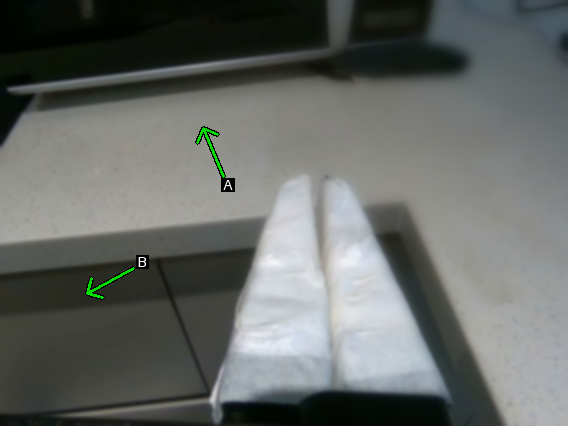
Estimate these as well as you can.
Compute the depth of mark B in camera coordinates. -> 380 mm.
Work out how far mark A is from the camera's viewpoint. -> 443 mm.
